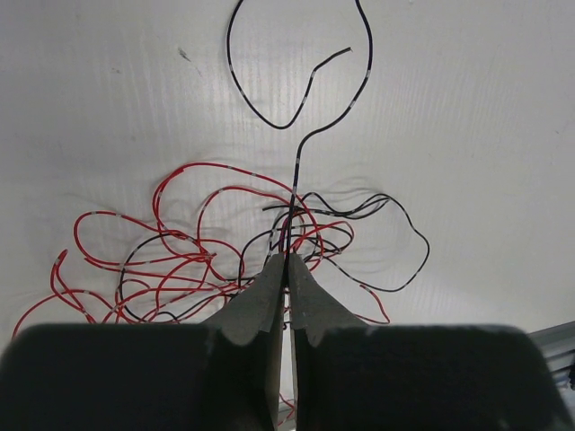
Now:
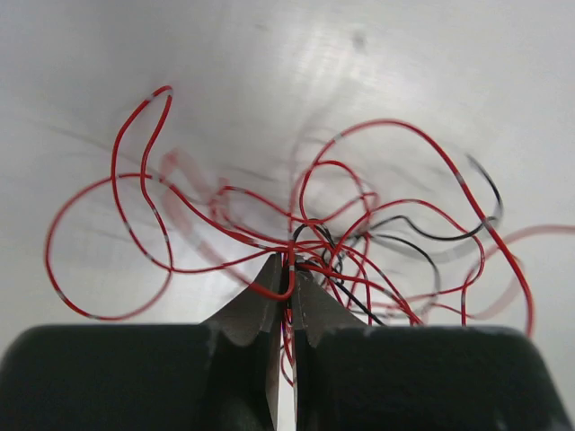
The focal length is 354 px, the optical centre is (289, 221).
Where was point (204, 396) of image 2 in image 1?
on the gripper
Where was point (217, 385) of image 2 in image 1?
on the gripper
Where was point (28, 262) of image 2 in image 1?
[38, 292]
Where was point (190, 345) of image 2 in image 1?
on the gripper
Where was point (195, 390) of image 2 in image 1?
on the gripper
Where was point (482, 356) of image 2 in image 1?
on the gripper
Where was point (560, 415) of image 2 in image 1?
on the gripper
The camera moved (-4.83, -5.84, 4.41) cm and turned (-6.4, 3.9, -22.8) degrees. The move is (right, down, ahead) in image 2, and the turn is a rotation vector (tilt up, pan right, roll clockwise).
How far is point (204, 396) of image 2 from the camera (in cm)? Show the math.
Match in image 1: it moves with the camera, so can't triangulate
Depth: about 3.5 cm
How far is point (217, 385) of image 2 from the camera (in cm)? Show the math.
Match in image 1: it moves with the camera, so can't triangulate
Depth: about 4.1 cm
